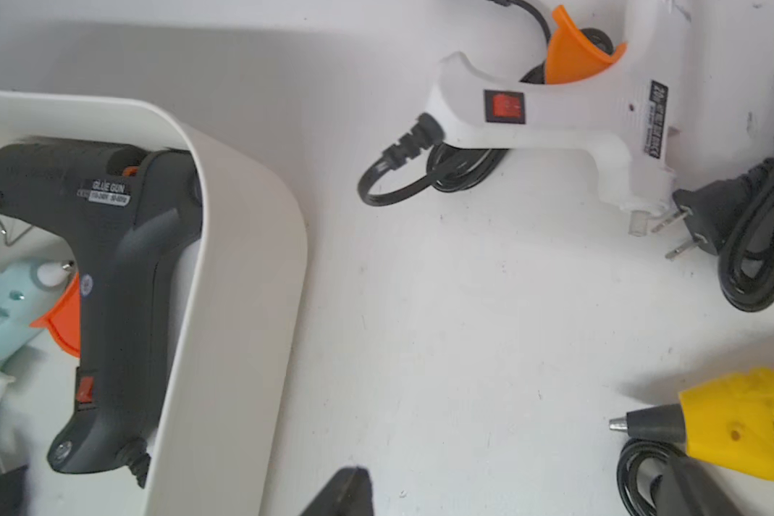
the black glue gun at 117,198 separation from fingertips (mm): 223
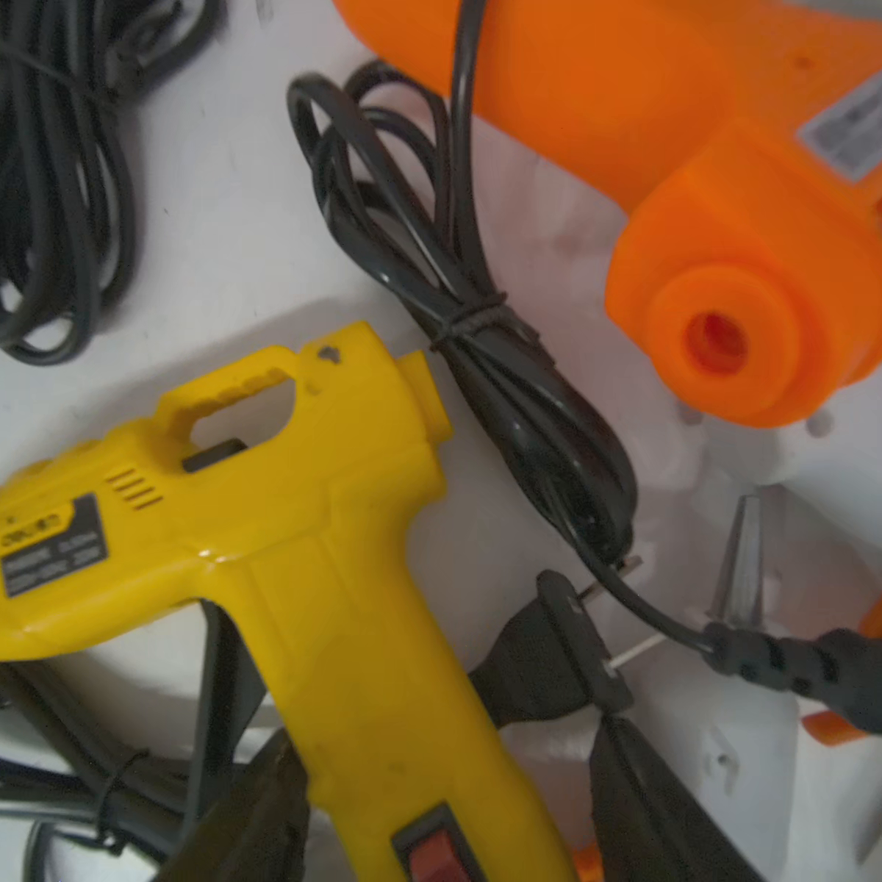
the orange hot melt glue gun at 811,151 separation from fingertips (mm): 106
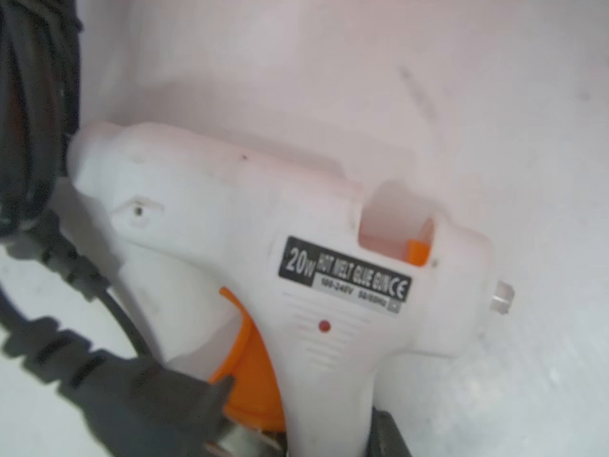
the glue gun at 261,219 separation from fingertips (mm): 60
